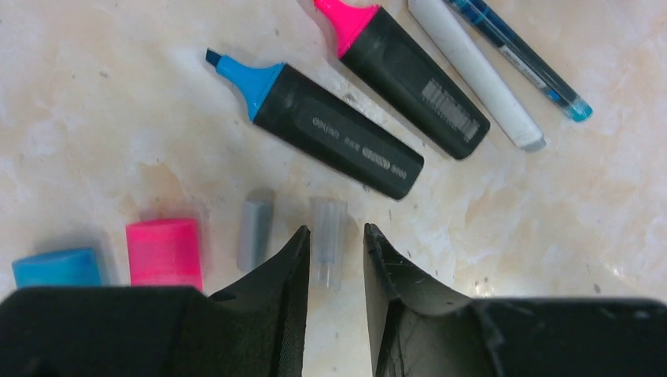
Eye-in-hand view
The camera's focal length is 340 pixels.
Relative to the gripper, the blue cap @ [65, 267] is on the left.
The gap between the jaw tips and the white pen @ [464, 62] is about 3.7 in.
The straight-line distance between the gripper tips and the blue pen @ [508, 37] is 4.6 in.
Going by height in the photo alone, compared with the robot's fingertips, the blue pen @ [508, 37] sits higher.
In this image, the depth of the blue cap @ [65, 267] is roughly 4.9 in.
